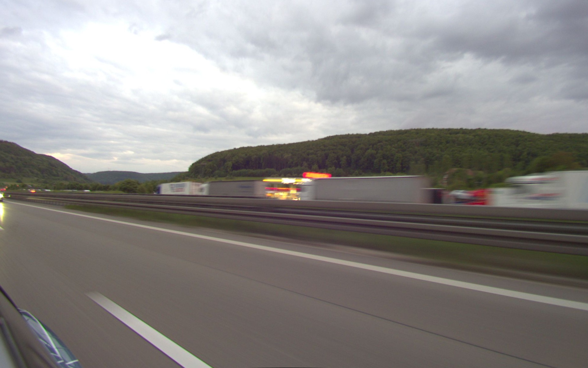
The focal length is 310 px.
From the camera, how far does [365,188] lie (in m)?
35.0

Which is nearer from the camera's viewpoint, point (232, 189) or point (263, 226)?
point (263, 226)

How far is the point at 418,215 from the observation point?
30.3 feet

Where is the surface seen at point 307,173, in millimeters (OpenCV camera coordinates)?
(3904, -2057, 66463)

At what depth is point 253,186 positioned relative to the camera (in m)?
48.5

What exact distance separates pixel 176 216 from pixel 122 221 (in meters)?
2.31

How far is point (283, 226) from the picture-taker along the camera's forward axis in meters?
10.7

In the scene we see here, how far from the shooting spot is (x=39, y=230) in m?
11.0

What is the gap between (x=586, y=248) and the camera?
15.5 feet

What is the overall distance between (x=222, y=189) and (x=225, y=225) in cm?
4329

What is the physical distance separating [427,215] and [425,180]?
2561cm

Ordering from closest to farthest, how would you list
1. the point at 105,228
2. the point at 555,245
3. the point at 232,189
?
the point at 555,245
the point at 105,228
the point at 232,189

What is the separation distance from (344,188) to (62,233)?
3036 cm

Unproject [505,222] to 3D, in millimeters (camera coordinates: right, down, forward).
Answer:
(5476, 960, 7740)

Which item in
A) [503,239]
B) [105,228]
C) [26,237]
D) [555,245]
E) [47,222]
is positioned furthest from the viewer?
[47,222]

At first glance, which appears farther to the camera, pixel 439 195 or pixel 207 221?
pixel 439 195

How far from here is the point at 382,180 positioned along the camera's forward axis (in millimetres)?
33682

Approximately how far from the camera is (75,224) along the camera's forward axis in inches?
509

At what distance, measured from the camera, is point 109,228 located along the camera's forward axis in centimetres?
1149

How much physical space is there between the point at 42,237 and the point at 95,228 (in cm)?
232

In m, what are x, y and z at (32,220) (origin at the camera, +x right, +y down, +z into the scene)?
(-12.43, 1.76, 14.81)

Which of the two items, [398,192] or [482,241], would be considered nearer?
[482,241]

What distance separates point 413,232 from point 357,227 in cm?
132
